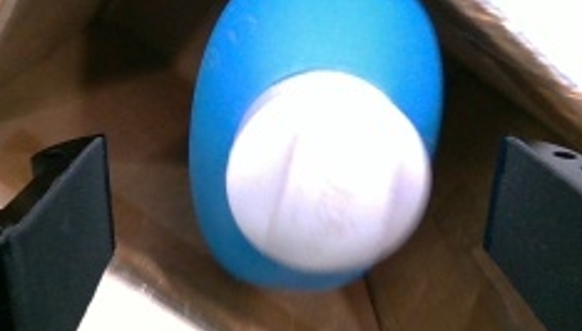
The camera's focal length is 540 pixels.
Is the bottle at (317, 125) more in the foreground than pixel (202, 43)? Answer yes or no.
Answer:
Yes.
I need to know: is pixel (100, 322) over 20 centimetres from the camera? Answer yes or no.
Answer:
Yes.
